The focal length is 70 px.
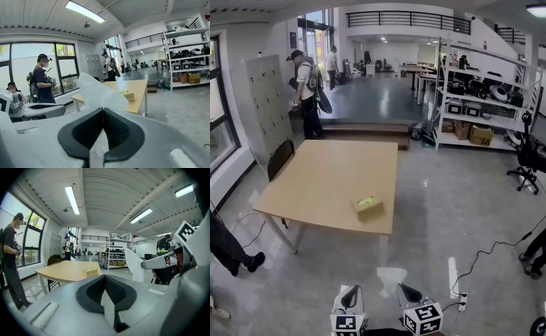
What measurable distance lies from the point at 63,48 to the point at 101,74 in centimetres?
201.8

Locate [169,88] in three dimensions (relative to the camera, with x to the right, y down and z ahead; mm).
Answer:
(2164, 222, 1925)

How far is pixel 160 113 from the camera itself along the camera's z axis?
1.207m

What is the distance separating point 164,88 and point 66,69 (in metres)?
3.778

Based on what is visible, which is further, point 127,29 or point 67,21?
point 127,29

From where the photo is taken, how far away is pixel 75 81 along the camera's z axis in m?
2.983

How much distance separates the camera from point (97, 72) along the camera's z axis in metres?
3.059

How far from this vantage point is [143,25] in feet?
6.291

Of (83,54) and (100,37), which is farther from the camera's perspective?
(100,37)

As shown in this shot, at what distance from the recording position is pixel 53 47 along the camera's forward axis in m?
2.102

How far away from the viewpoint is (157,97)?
1753 millimetres

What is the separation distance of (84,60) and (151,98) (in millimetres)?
2622

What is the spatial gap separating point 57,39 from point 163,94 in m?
3.929

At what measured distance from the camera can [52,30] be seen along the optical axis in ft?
5.371

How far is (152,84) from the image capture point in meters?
2.235

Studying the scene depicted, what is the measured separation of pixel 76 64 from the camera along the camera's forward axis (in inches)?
115.31

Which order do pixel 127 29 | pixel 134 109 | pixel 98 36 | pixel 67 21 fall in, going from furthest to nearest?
pixel 98 36
pixel 127 29
pixel 67 21
pixel 134 109

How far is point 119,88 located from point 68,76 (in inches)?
93.85

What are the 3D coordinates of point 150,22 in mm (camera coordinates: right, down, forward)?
(1720, -2205, 1729)

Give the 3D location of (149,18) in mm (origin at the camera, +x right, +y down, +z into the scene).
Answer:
(1692, -2347, 1671)

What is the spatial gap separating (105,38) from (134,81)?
278.3 cm

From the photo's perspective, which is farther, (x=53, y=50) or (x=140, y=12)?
(x=53, y=50)

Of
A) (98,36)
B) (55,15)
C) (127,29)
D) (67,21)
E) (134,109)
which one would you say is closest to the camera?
(134,109)
